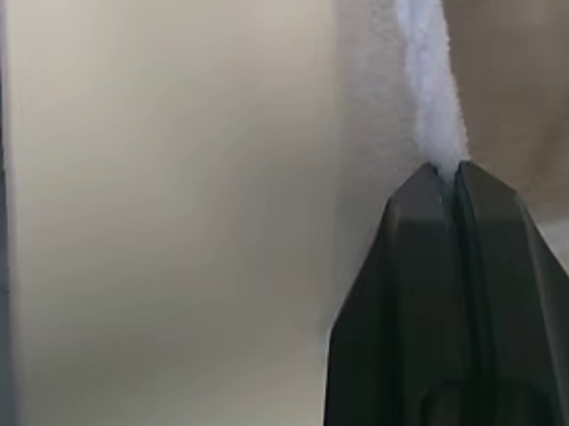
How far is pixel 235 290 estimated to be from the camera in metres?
0.20

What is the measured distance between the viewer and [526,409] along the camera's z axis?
3.14 inches

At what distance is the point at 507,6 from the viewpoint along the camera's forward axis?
0.19 metres

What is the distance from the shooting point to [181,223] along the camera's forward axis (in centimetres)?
20.5

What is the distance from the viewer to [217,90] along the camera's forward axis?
203mm

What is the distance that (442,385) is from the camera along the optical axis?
80 millimetres

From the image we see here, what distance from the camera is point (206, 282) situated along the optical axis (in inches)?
8.01

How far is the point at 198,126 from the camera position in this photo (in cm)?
20.4

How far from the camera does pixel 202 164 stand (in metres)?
0.20
